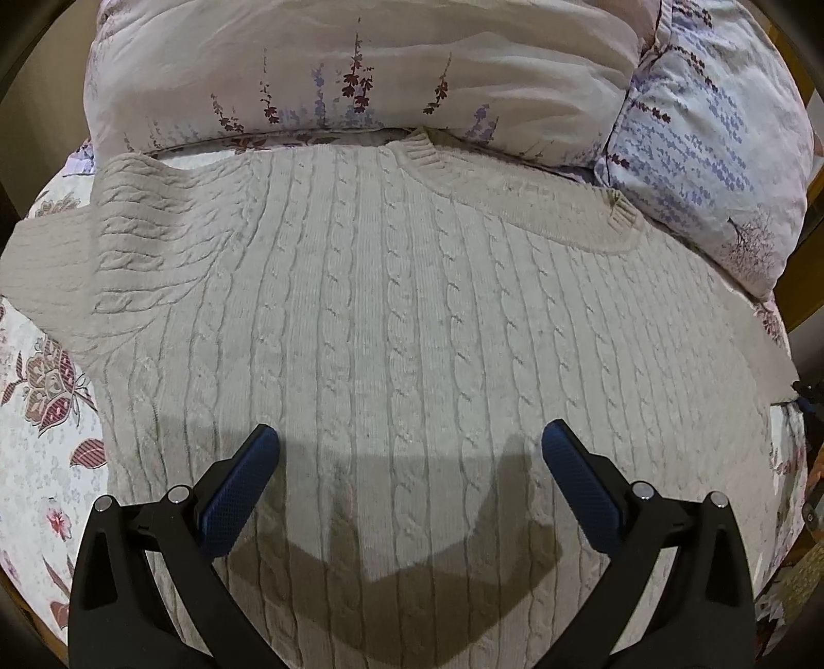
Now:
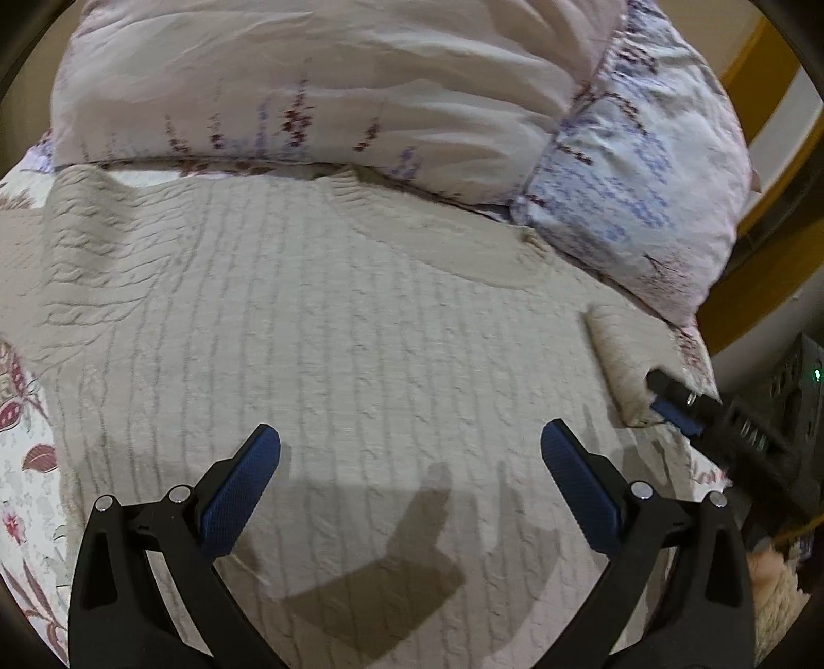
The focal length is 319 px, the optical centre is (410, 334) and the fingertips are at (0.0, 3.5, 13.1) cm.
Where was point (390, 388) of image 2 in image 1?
[489, 365]
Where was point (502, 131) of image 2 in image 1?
[576, 86]
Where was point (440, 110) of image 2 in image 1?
[510, 64]
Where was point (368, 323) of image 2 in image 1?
[460, 292]
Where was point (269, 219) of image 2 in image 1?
[339, 186]
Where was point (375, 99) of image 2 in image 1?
[438, 55]
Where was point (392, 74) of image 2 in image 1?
[453, 28]
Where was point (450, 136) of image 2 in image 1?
[523, 91]
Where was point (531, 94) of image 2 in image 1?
[598, 46]
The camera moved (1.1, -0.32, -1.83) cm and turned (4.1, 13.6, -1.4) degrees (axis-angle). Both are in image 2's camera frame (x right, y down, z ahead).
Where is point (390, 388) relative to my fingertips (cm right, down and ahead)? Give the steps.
Same point in image 1: (489, 365)
Lens distortion: too large to triangulate
Estimated depth ≈ 15.2 cm
Right of the camera = (x − centre x) × depth / focal length = (390 − 410) × 15.2 / 319 = -1.0 cm
Down from the camera = (y − centre y) × depth / focal length = (388 − 334) × 15.2 / 319 = 2.6 cm
Offset = (right, down, depth) − fingertips = (-1.0, 2.6, 15.2) − (0.0, 3.5, 13.1) = (-1.0, -0.9, 2.1) cm
Would closing now pinch that exact spot? no
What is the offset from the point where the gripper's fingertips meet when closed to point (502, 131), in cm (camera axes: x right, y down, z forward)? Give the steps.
Same point in image 1: (576, 86)
Lens distortion: too large to triangulate
Estimated depth ≈ 20.9 cm
Right of the camera ≈ 7.4 cm
Down from the camera ≈ -16.2 cm
Offset = (right, down, depth) − fingertips = (7.4, -16.2, 20.9) − (0.0, 3.5, 13.1) = (7.4, -19.7, 7.8) cm
Would closing now pinch that exact spot? no
